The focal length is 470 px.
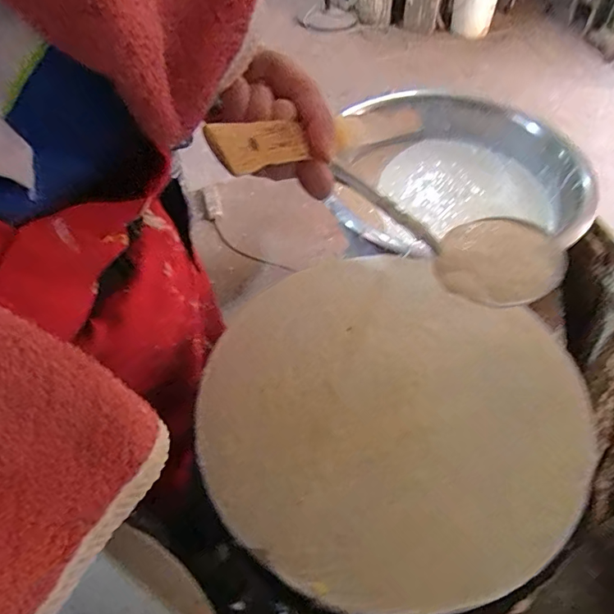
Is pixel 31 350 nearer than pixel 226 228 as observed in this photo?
Yes

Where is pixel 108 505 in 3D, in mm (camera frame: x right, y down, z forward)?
(-88, 89, 210)

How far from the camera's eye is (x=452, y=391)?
0.455 meters

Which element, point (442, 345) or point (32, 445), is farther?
point (442, 345)

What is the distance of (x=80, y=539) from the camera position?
20.1 centimetres

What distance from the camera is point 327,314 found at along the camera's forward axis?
1.734 ft

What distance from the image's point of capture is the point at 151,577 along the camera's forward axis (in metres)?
0.374

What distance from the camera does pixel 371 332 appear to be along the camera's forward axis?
0.507 meters

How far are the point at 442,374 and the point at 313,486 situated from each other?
169 millimetres

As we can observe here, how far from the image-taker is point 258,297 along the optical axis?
55.6 cm

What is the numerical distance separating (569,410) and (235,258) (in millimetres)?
1469

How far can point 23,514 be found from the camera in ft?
0.614

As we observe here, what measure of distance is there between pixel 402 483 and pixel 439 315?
0.652 feet

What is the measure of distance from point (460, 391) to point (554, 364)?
0.351ft

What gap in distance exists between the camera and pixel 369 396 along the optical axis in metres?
0.457

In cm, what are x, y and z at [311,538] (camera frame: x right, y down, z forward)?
(0.4, 19.3, 38.3)

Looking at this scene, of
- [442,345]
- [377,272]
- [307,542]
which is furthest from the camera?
[377,272]

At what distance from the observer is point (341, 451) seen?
42.5 centimetres

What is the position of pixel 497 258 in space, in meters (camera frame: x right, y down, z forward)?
(0.155, -0.039, 0.378)

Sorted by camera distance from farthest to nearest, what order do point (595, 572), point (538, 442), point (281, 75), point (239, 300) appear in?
point (239, 300) → point (595, 572) → point (538, 442) → point (281, 75)

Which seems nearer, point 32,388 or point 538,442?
point 32,388

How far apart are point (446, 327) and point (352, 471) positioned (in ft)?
0.630

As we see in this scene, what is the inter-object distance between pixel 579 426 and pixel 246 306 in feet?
1.205
